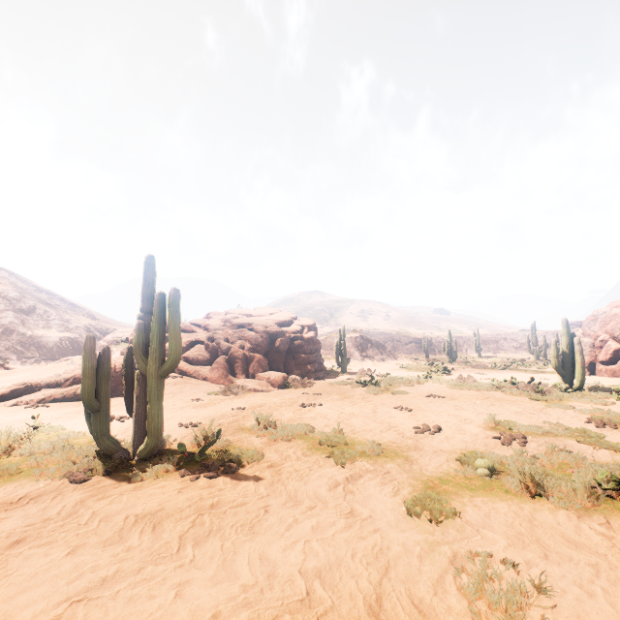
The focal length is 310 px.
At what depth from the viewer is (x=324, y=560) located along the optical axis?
9.66 feet

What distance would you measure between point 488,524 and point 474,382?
43.5 ft

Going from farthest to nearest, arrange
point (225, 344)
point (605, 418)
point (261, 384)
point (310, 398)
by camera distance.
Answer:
1. point (225, 344)
2. point (261, 384)
3. point (310, 398)
4. point (605, 418)

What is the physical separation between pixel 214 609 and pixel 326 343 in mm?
32781

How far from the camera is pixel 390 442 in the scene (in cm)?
657

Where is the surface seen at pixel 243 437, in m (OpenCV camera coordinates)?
(-1.51, 2.89, 7.03)

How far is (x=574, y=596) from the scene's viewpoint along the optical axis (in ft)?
8.16

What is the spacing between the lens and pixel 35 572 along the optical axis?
2818 millimetres

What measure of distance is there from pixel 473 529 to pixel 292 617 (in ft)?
7.18

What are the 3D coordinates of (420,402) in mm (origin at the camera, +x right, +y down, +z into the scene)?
(3819, 3185, 10672)

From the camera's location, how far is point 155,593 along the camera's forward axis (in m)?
2.55

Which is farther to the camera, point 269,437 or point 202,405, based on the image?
point 202,405

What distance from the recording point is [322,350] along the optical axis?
111 ft

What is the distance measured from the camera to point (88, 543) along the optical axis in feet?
10.6

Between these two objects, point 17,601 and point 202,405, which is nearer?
point 17,601

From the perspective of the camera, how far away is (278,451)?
19.9ft

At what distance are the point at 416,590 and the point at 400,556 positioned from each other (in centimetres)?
42

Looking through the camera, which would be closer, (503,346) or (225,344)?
(225,344)

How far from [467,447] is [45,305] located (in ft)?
187

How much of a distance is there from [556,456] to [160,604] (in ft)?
20.0

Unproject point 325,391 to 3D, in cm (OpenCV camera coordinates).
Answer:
(65, 356, 1348)

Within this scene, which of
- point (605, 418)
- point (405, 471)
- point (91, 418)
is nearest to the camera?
point (405, 471)

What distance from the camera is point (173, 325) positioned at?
5.50 meters
